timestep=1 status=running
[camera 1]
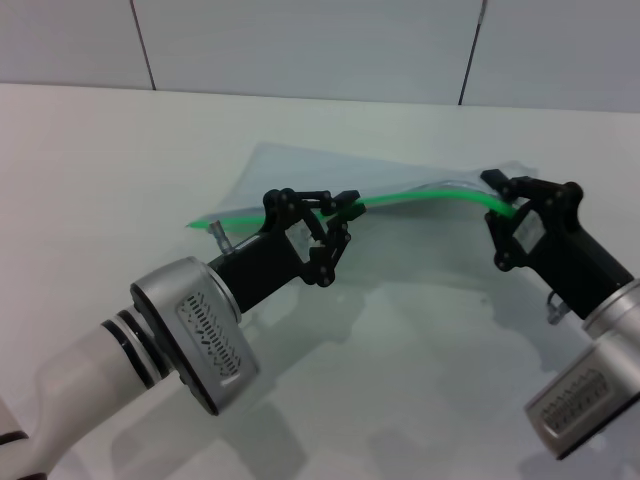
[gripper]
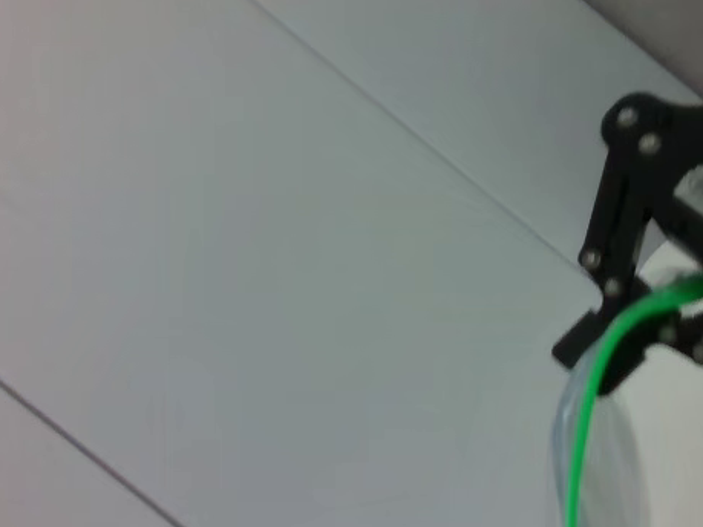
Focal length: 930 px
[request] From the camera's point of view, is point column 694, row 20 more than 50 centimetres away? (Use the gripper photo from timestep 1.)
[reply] yes
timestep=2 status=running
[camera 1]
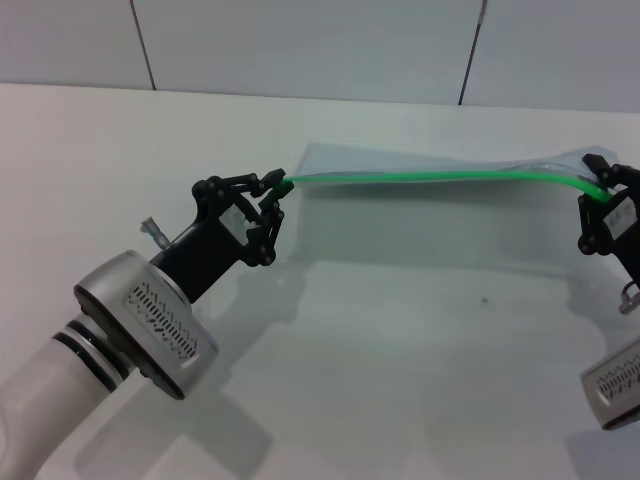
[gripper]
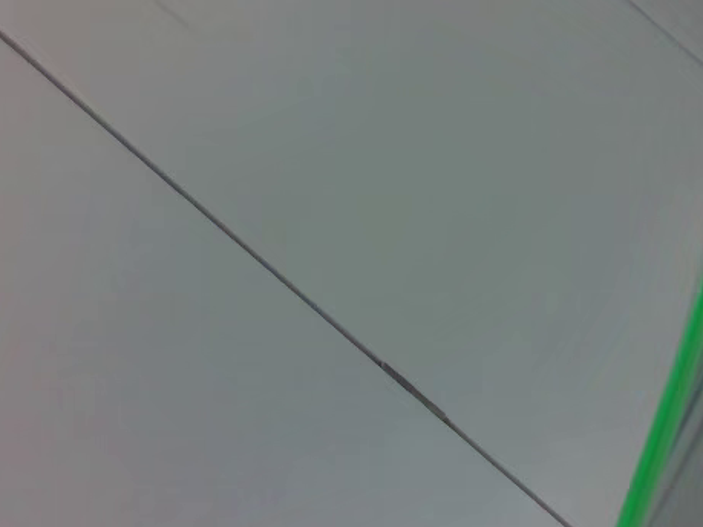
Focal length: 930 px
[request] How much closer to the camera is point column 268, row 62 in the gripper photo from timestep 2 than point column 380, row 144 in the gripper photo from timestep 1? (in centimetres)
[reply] 12.8
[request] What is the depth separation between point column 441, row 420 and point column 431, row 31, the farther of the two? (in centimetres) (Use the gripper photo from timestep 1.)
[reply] 16.1
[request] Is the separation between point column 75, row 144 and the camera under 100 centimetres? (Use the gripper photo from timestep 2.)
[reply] yes
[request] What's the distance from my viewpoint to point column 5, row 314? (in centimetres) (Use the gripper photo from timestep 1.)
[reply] 48.3
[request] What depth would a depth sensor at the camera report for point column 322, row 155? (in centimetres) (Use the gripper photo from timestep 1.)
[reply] 65.4
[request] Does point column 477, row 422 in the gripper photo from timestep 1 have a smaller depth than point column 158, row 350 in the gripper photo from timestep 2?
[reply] no
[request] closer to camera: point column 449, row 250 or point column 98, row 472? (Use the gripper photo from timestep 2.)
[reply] point column 98, row 472
